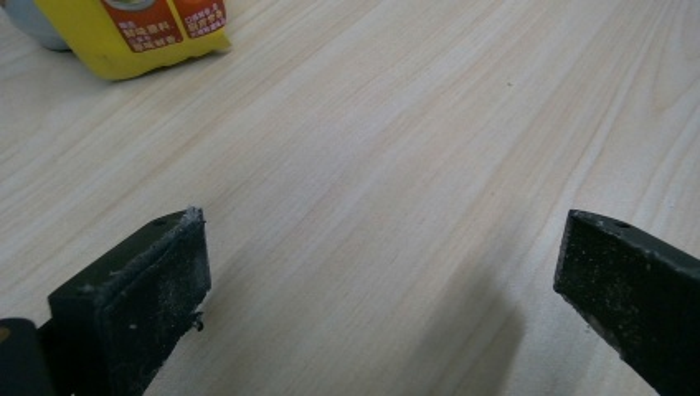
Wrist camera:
What is the true 3D distance from the spot at pixel (179,245) to the spot at pixel (662,65)?
Options: 0.824 m | 0.202 m | 1.668 m | 0.408 m

0.202 m

Can you tell how far the spot at pixel (662,65) is from the camera?
Options: 0.100 m | 0.241 m | 0.155 m

0.155 m

How far does the spot at pixel (184,256) lie from the point of view of this shot?
Options: 0.167 m | 0.076 m

0.076 m

Camera distance of the spot at pixel (212,122)?
Options: 0.085 m | 0.191 m | 0.057 m | 0.128 m

0.128 m

Need the farther of the spot at pixel (179,245) and the spot at pixel (337,127) from the camera.
Options: the spot at pixel (337,127) | the spot at pixel (179,245)

the spot at pixel (337,127)

hey which is further back, the spot at pixel (636,117) or the spot at pixel (53,238)
Options: the spot at pixel (53,238) | the spot at pixel (636,117)

the spot at pixel (636,117)

Q: distance between the spot at pixel (184,256) and the spot at pixel (53,238)?
Options: 0.226 m | 0.062 m | 0.430 m | 0.119 m

0.062 m

